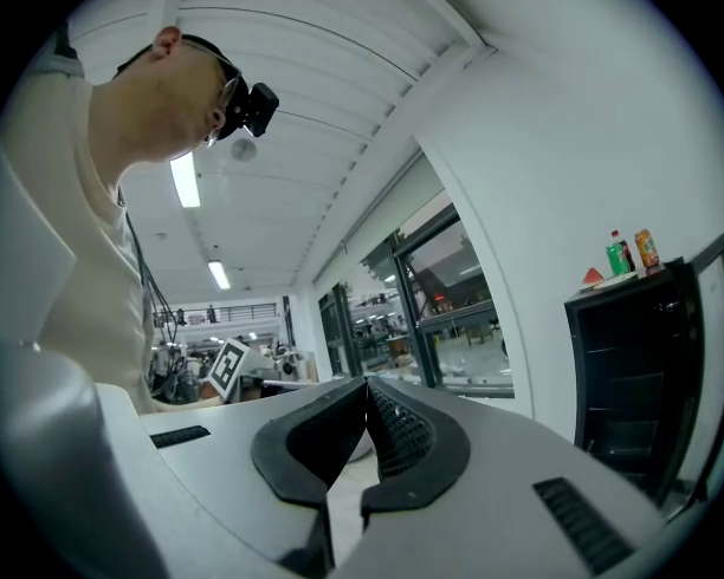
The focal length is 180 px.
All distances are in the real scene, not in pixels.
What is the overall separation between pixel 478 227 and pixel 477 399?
1.264m

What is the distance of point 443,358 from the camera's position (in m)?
1.570

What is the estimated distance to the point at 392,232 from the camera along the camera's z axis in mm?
1840

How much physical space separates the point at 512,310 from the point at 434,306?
82.9cm

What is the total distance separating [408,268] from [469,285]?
662 mm

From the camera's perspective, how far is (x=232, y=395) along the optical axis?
0.150 meters

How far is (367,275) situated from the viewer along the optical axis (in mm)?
2397

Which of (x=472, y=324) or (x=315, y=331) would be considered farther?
(x=315, y=331)

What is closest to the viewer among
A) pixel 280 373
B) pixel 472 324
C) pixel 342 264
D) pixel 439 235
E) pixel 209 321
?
pixel 280 373

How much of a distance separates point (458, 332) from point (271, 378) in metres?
1.575

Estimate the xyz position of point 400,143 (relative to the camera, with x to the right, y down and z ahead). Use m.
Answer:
(0.327, -1.283, 1.298)

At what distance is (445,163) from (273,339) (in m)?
4.466

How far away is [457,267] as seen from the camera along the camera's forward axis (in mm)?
1366

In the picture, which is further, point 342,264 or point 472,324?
point 342,264

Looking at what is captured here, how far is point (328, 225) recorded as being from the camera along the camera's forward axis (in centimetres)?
264.5

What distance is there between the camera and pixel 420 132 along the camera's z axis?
3.708 ft

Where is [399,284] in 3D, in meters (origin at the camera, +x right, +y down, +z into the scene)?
(0.384, -0.055, 1.819)

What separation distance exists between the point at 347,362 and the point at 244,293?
2825mm

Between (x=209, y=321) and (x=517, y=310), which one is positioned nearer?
(x=517, y=310)

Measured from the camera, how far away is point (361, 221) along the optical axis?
2.300 m

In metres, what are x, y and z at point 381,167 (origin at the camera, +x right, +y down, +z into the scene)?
(0.182, -1.187, 1.537)

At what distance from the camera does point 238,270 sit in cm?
326.1

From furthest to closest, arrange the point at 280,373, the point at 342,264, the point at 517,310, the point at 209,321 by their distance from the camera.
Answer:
the point at 209,321 → the point at 342,264 → the point at 517,310 → the point at 280,373
